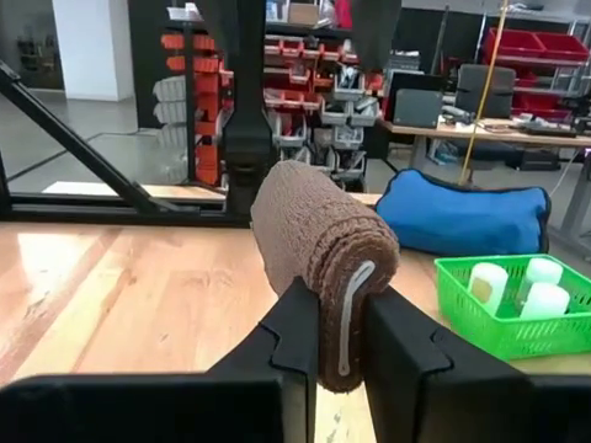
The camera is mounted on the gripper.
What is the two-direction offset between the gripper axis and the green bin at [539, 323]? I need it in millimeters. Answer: 205 mm right / 150 mm down.
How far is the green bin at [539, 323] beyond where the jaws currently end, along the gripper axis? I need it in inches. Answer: About 7.9 in.
